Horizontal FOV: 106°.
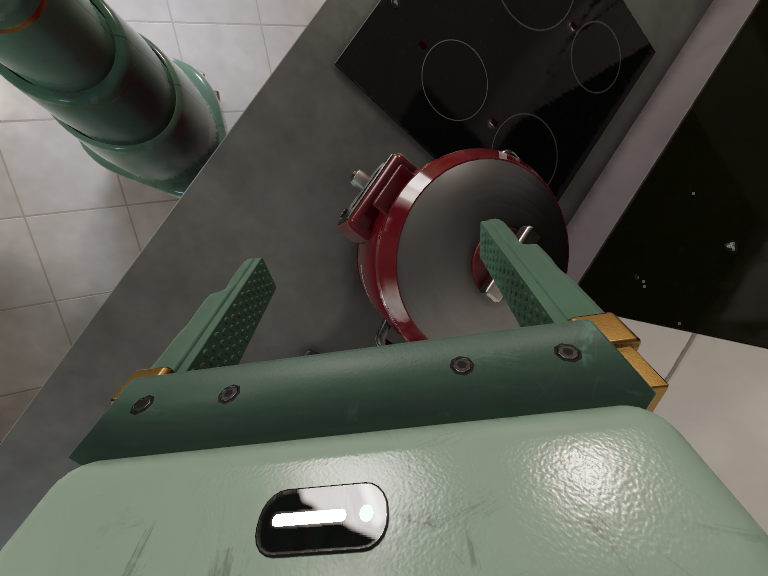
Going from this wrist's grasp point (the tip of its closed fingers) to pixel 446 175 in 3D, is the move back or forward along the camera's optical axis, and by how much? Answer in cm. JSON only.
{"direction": "forward", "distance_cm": 18.7}

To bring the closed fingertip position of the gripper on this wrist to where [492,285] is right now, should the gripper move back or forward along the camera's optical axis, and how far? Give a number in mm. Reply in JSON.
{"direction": "forward", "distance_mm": 173}

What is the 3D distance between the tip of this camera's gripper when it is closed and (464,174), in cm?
24.4

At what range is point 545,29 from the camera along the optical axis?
63.1 centimetres

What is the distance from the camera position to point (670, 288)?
0.460 meters

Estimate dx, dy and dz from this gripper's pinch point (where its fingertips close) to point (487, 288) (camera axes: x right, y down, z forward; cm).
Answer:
(12.3, 1.7, 17.4)

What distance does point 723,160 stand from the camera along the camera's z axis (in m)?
0.507

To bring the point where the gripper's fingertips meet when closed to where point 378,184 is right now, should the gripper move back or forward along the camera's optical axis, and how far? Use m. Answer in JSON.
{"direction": "forward", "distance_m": 0.231}

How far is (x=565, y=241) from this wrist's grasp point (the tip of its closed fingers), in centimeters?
35.7

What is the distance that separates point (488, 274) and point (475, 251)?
3.2 cm

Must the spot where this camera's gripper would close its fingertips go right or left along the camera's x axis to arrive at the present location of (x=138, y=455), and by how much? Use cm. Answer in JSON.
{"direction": "left", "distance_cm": 4.2}

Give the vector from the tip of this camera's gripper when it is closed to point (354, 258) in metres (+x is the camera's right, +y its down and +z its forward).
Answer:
(-0.053, -0.043, 0.435)

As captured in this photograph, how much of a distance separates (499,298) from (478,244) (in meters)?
0.066

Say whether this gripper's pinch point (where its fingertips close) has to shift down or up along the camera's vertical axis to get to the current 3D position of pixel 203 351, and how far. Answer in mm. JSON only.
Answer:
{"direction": "down", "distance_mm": 38}

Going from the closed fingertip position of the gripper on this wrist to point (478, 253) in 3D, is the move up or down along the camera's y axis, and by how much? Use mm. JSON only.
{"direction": "up", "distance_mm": 23}

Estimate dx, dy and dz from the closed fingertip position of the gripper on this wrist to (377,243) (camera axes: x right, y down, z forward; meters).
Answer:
(-0.002, -0.038, 0.206)

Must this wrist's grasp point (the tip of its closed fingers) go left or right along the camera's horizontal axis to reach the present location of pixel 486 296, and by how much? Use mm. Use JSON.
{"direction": "right", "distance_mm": 123}

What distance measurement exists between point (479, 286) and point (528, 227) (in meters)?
0.085

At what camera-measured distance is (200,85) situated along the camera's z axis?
3.325 ft

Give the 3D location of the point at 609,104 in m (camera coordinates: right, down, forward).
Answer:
(0.547, -0.445, 0.704)
